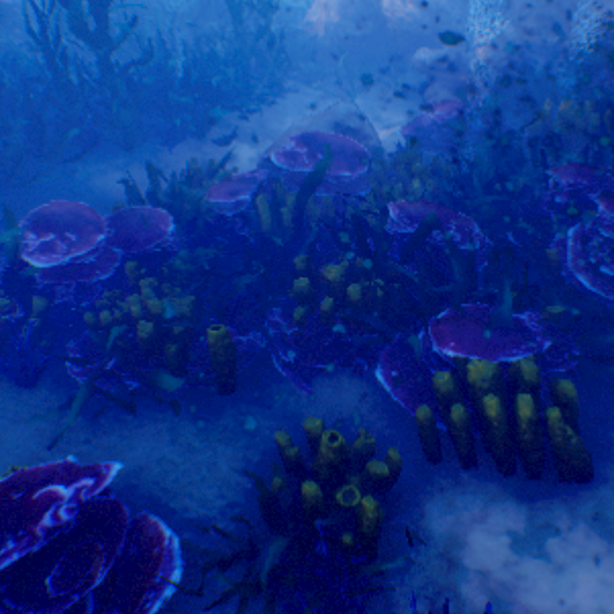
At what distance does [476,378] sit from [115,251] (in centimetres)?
415

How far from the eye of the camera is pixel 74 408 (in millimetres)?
5339

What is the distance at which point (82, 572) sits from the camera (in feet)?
12.3

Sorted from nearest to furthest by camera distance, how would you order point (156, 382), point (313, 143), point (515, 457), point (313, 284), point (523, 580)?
point (523, 580) < point (515, 457) < point (156, 382) < point (313, 284) < point (313, 143)

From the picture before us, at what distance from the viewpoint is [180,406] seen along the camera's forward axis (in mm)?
5551

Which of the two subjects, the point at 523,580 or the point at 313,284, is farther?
the point at 313,284

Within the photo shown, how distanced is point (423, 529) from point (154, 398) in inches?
92.8

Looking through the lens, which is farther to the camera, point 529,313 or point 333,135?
point 333,135

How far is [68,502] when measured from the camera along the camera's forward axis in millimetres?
3761

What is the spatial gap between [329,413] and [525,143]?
5.96 meters

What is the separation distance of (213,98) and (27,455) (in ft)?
20.9

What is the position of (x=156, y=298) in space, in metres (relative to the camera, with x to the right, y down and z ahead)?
(-1.25, -0.09, 5.80)

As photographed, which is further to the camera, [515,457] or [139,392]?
[139,392]

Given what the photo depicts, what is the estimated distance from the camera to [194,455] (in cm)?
515

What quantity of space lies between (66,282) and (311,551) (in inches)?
155

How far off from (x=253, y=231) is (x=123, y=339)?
2205 millimetres

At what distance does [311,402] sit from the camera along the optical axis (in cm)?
553

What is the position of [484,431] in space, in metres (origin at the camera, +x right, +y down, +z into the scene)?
(1.26, 0.87, 4.50)

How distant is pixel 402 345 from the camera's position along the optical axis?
569 cm

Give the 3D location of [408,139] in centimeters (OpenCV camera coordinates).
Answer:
(161, -260, 987)

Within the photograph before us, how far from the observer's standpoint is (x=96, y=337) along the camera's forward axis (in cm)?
554

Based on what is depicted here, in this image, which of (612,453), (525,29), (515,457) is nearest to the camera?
(612,453)

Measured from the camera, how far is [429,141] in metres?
9.96
